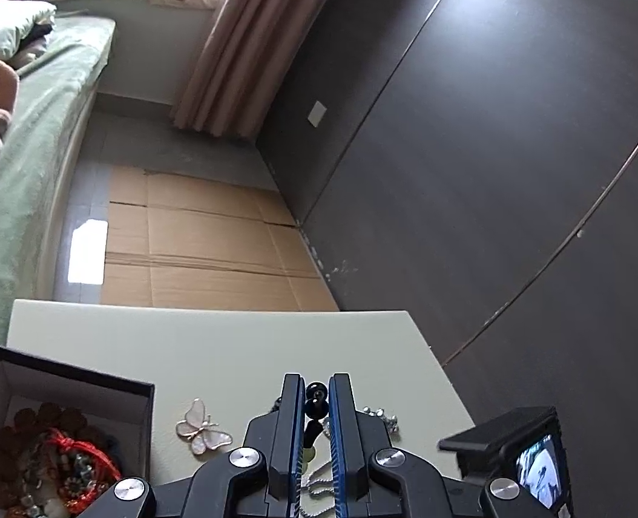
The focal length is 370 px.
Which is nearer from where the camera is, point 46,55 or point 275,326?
point 275,326

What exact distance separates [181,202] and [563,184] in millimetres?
1093

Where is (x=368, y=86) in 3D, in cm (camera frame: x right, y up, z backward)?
(16.3, 56.9, -112.5)

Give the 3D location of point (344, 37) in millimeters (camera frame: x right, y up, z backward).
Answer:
(99, 862, -1265)

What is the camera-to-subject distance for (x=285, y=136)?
1.542 meters

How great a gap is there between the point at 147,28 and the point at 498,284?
1561 millimetres

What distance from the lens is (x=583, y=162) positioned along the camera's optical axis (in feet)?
1.880

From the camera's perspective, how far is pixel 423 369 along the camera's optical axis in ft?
1.310

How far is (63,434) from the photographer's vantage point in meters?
0.160

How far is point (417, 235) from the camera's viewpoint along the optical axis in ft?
2.999

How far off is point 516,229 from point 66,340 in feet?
2.518

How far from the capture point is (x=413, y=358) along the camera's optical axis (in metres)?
0.407

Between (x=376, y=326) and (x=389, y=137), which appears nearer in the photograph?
(x=376, y=326)

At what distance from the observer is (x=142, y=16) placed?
1.166 m

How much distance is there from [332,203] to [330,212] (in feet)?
0.102

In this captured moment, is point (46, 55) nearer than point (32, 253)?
No

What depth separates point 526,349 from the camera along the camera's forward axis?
642 mm

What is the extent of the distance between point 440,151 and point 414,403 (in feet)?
2.289

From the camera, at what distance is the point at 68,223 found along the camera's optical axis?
2.844 ft

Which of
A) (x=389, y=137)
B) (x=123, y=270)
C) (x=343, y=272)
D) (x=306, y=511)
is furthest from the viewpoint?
(x=343, y=272)

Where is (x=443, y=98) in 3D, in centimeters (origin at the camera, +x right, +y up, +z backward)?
(32.4, 42.5, -87.6)

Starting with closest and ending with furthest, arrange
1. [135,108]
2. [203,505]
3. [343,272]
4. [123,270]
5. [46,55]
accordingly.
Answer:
[203,505] → [46,55] → [123,270] → [343,272] → [135,108]

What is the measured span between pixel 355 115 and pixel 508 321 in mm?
816
